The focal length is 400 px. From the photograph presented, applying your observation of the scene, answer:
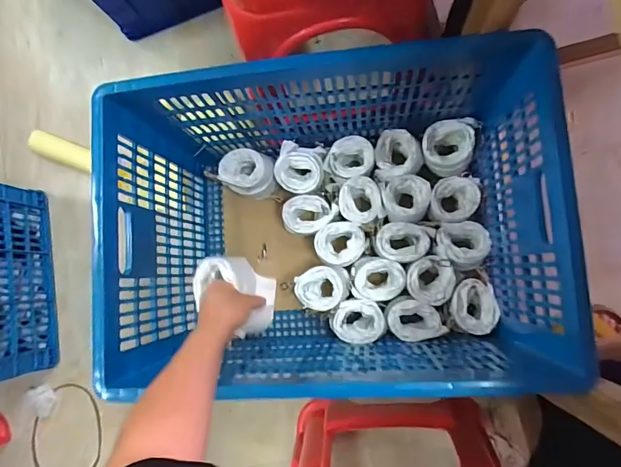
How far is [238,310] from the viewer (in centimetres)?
54.9

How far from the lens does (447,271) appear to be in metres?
0.827

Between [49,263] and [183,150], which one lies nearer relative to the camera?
[183,150]

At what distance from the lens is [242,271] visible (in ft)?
1.930

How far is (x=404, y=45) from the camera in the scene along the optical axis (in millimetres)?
651

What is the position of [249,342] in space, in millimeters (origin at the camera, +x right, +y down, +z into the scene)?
(-134, 241, 896)

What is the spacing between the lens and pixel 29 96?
111.8 centimetres

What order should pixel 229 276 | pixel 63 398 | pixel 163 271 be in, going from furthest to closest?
1. pixel 63 398
2. pixel 163 271
3. pixel 229 276

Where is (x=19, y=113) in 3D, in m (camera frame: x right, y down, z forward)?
(-0.810, -0.333, 1.126)

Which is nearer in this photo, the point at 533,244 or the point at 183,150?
the point at 533,244

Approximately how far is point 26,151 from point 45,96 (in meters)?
0.162

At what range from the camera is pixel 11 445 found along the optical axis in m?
1.043

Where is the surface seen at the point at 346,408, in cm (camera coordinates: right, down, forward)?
(7.3, 35.2, 81.3)

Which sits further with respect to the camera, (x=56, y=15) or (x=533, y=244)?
(x=56, y=15)

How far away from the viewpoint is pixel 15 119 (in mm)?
1129

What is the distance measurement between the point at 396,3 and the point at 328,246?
0.471m

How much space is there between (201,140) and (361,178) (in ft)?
1.132

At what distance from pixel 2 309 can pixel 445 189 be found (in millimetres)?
1014

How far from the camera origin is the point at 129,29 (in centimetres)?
106.4

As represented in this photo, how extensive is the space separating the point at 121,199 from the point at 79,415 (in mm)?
706

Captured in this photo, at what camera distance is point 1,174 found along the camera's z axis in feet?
3.612

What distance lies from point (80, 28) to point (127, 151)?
641mm

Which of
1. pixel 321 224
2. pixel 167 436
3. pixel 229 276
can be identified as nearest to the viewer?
pixel 167 436
